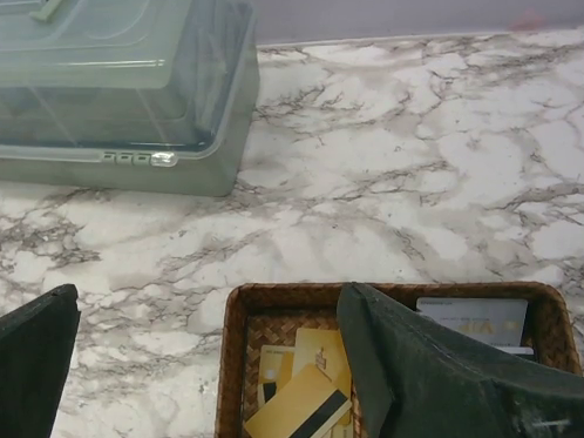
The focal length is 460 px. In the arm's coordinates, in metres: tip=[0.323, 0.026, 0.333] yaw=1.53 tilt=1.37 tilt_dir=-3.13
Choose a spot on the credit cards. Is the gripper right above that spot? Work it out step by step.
Credit cards: pixel (303, 412)
Going straight down, the gripper lands at: (306, 412)
Gap right in the image ≈ -0.004 m
Gap up in the image ≈ 0.000 m
Image right, in the arm's axes = (cos(yaw), sin(yaw)) = (cos(1.53), sin(1.53)) = (0.041, 0.999)
Image up, in the arm's axes = (-sin(yaw), cos(yaw)) = (-0.999, 0.041)
Move = gap right × image right + gap up × image up = -0.004 × (0.041, 0.999) + 0.000 × (-0.999, 0.041) = (0.000, -0.004) m
New position = tip + move = (0.323, 0.026) + (0.000, -0.004) = (0.323, 0.022) m
Distance to move = √(0.000² + (-0.004)²) = 0.004 m
Lined up (within 0.02 m)? 0.004 < 0.02, so yes
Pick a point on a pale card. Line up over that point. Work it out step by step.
Pale card: pixel (470, 318)
Going straight down, the gripper lands at: (306, 412)
Gap right in the image ≈ 0.148 m
Gap up in the image ≈ 0.067 m
Image right, in the arm's axes = (cos(yaw), sin(yaw)) = (cos(1.53), sin(1.53)) = (0.041, 0.999)
Image up, in the arm's axes = (-sin(yaw), cos(yaw)) = (-0.999, 0.041)
Move = gap right × image right + gap up × image up = 0.148 × (0.041, 0.999) + 0.067 × (-0.999, 0.041) = (-0.061, 0.151) m
New position = tip + move = (0.323, 0.026) + (-0.061, 0.151) = (0.262, 0.177) m
Distance to move = √((-0.061)² + 0.151²) = 0.163 m
Lined up to begin with (within 0.02 m)? 0.163 ≥ 0.02, so no
